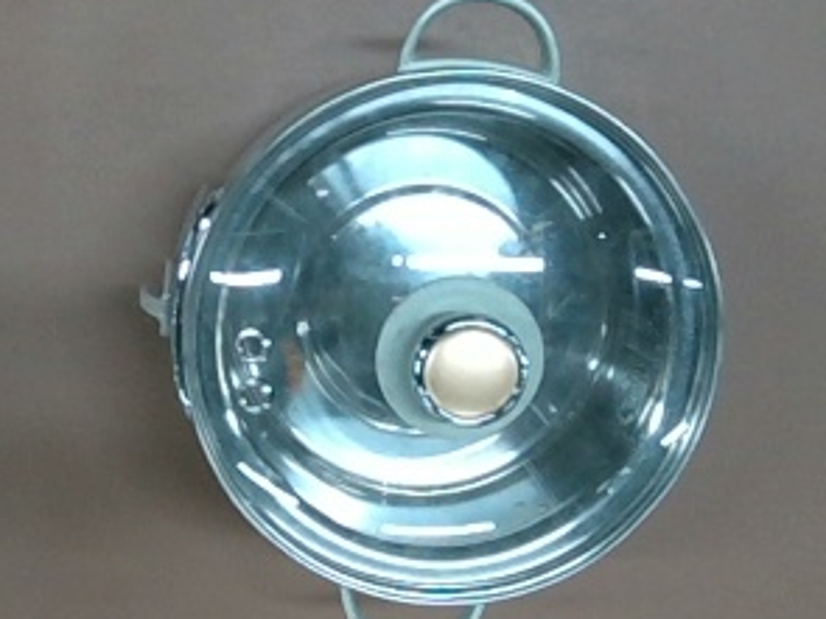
Could a parallel gripper set to 40 centimetres close around the pot near (435, 309)?
yes

What is the distance between the camera and the pot near (435, 309) (cm)? No need to be exact. Don't use digits.
forty-four centimetres

